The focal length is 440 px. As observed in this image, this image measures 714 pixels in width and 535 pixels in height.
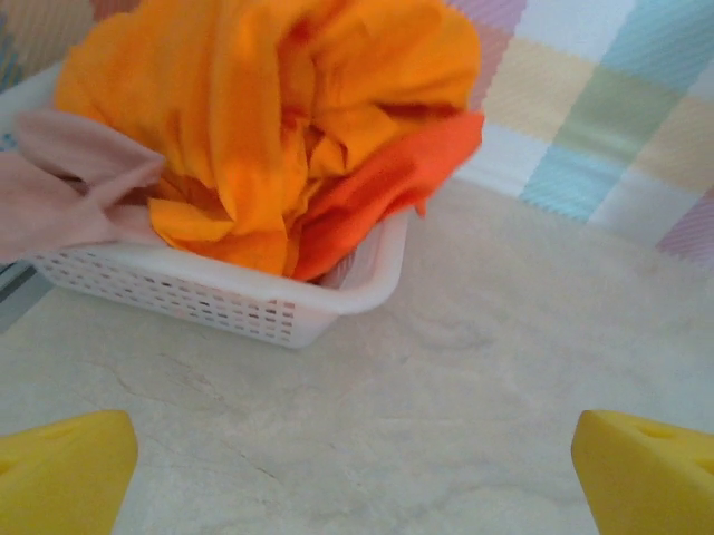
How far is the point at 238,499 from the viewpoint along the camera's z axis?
24.2 centimetres

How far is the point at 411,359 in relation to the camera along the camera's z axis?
33.3 cm

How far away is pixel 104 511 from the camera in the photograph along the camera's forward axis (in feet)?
0.272

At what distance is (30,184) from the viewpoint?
21.5cm

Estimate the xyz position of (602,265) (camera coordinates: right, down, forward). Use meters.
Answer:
(0.275, -0.003, 0.474)

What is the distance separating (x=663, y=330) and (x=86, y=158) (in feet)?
1.649

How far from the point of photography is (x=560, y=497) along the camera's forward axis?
0.283 m

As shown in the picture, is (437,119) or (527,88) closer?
(437,119)

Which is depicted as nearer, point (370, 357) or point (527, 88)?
point (370, 357)

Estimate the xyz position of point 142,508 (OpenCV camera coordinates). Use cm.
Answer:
(-11.0, 12.7, 22.9)

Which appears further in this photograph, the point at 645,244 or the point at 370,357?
the point at 645,244

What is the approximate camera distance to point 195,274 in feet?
0.701

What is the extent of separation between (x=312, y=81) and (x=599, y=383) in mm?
322

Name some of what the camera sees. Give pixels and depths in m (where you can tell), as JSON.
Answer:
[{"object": "orange shorts", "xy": [279, 124]}, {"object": "white basket", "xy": [279, 312], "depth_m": 0.256}, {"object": "pink shorts", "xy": [67, 190], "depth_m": 0.221}]

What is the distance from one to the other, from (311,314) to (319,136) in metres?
0.114

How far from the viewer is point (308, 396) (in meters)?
0.294

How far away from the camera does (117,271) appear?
25.2 cm

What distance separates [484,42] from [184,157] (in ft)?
1.099
